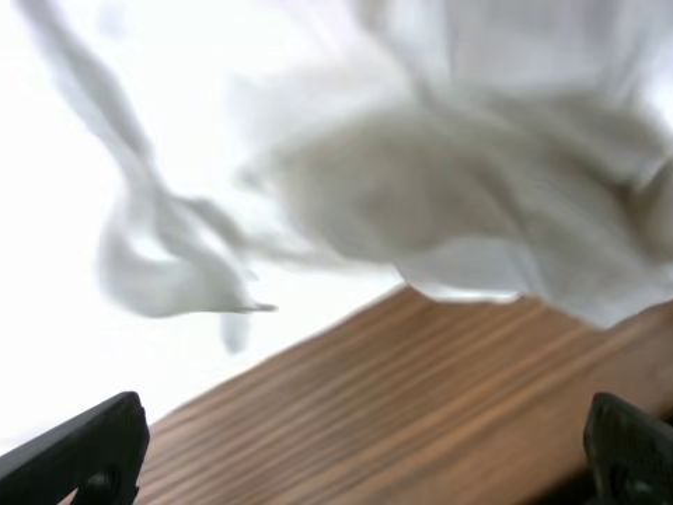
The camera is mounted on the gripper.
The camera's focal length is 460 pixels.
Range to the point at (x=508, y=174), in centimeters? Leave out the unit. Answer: 19.6
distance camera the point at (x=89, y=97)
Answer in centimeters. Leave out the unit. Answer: 15.3
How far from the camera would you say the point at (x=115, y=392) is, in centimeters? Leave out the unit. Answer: 19.8
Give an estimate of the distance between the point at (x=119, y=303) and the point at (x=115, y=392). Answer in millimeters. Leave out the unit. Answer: 42
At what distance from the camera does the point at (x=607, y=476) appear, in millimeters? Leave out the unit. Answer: 83
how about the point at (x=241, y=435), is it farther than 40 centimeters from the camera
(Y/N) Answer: N
